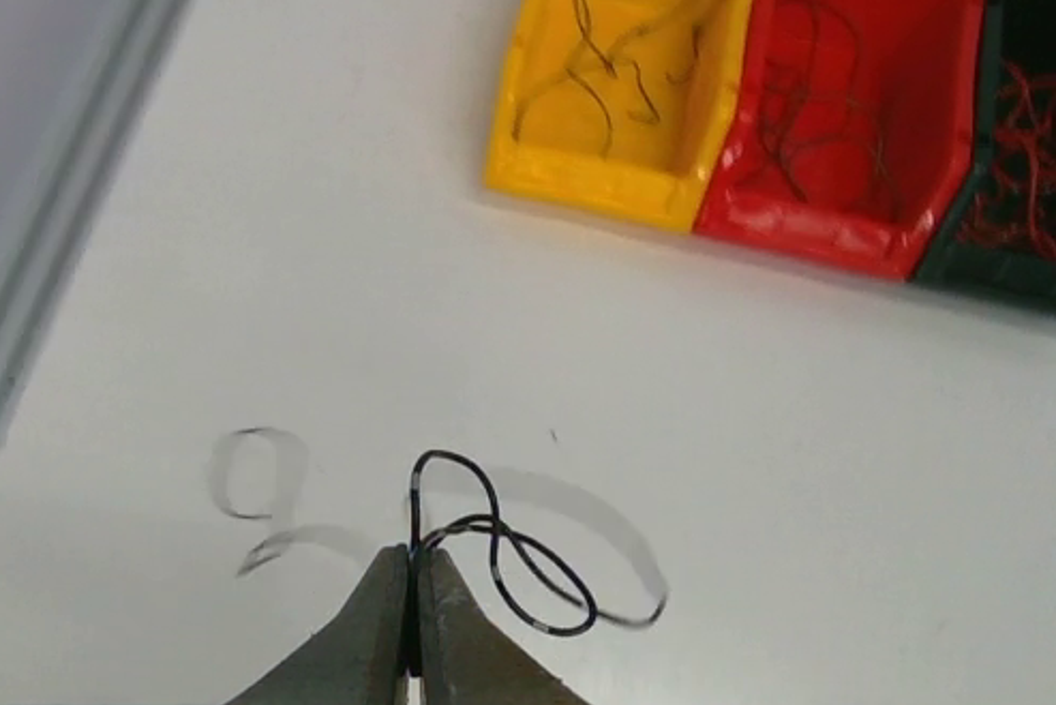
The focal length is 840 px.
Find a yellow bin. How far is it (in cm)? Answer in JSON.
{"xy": [620, 84], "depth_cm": 51.0}
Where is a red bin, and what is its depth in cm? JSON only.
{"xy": [842, 163], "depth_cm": 50.0}
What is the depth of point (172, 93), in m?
0.512
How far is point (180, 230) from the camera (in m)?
0.489
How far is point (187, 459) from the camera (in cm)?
45.6
